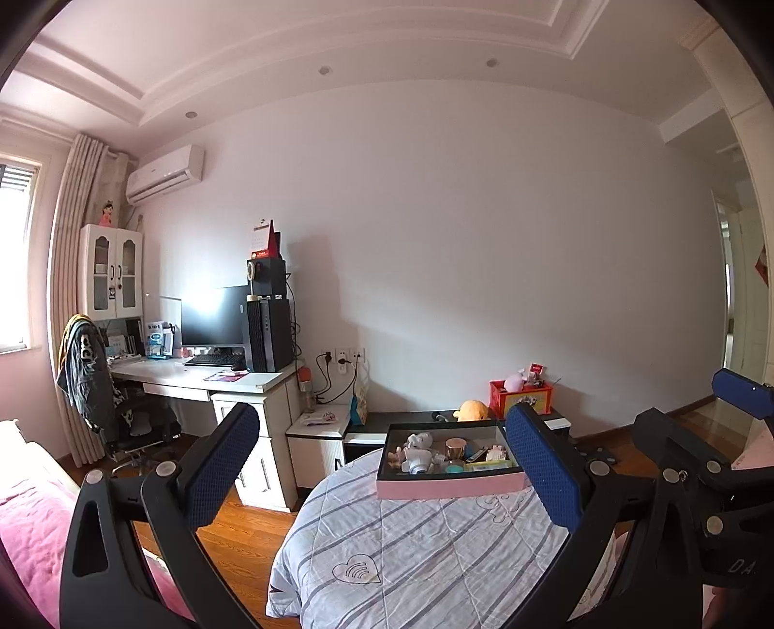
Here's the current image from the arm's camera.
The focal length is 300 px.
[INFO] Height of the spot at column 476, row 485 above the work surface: 25 mm
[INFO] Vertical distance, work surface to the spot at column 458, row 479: 42 mm
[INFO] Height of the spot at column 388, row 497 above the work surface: 0 mm
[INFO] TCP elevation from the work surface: 327 mm
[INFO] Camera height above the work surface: 373 mm
